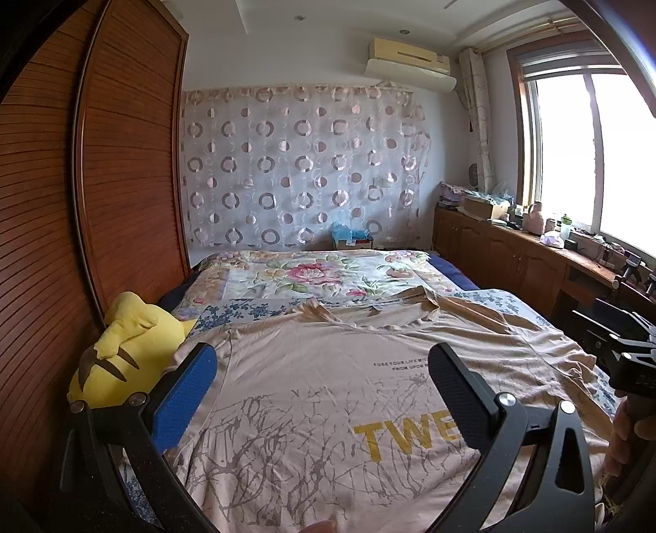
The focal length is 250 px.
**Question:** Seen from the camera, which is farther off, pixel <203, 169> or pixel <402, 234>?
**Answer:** pixel <402, 234>

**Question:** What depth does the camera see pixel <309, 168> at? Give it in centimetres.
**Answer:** 197

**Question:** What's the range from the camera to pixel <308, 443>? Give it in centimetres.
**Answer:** 20

